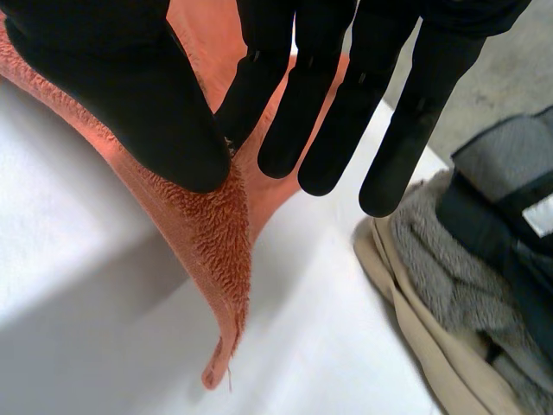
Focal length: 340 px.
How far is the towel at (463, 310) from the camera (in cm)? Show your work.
Physical span ≈ 5.4 cm
Edges: (439, 323), (509, 286)
Span in the image = √((509 - 439)² + (323 - 286)²) = 79 px
Distance = focal length × physical span / span in the image = 340 × 5.4 / 79 = 23.2 cm
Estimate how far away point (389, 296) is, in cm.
27.2
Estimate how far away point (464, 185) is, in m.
0.239
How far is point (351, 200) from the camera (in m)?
0.346
